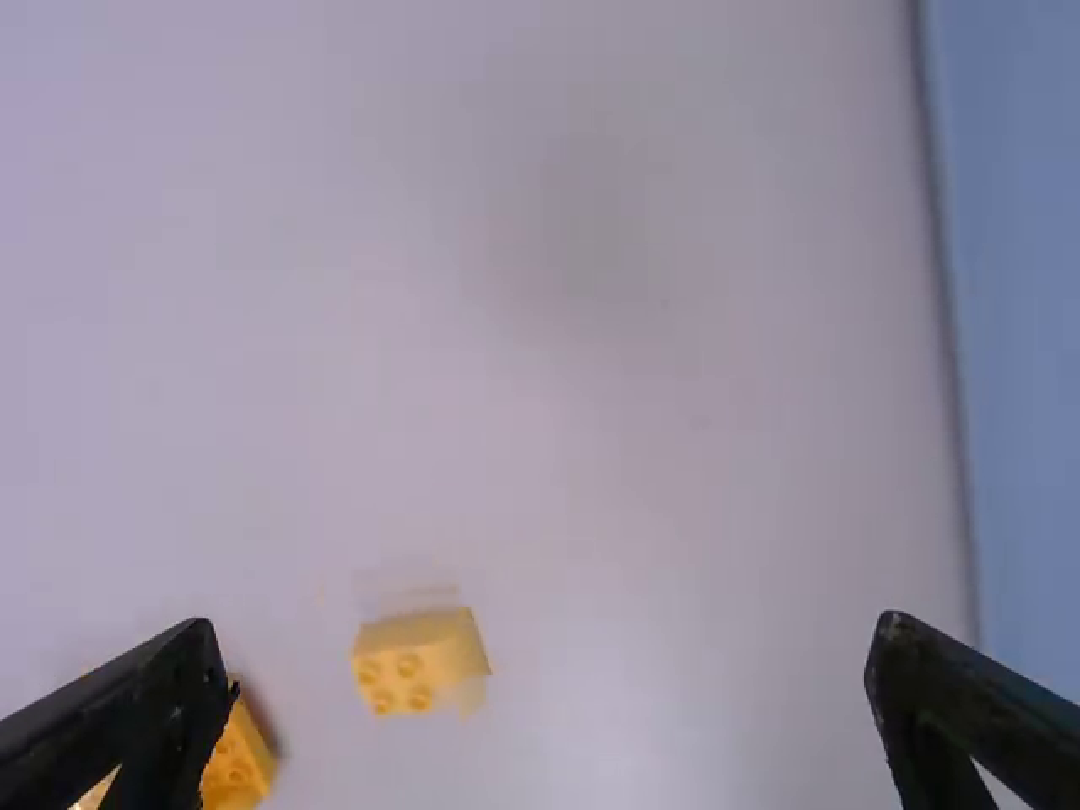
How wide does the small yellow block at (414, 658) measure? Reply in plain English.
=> The span of the small yellow block at (414, 658) from edge to edge is 50 millimetres.
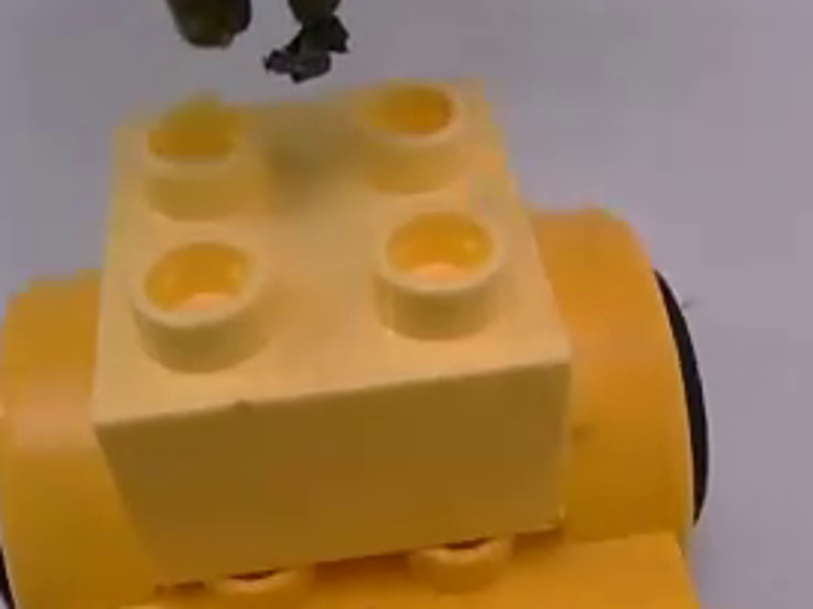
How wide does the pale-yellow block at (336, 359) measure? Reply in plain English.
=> The span of the pale-yellow block at (336, 359) from edge to edge is 34 millimetres.
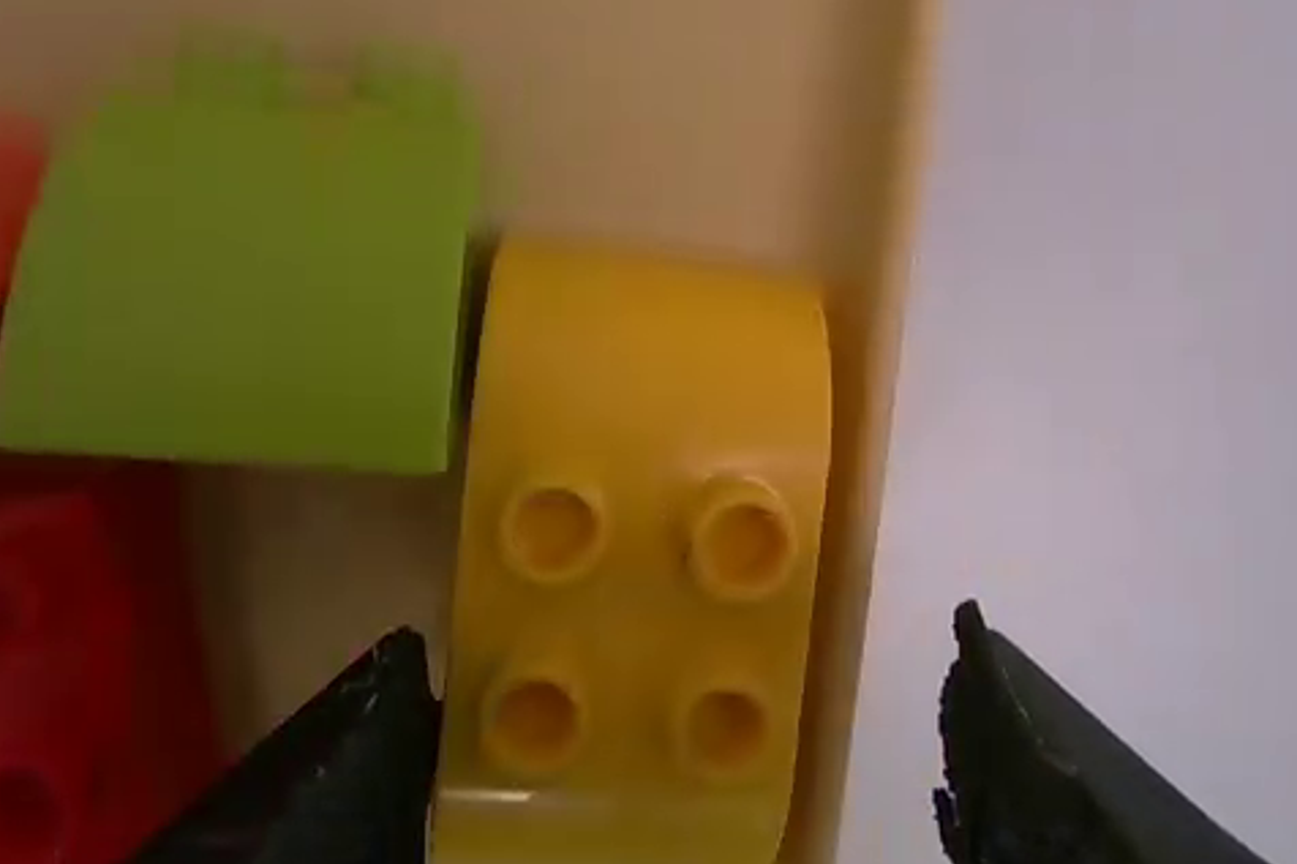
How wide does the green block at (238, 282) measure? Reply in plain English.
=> The span of the green block at (238, 282) from edge to edge is 33 millimetres.
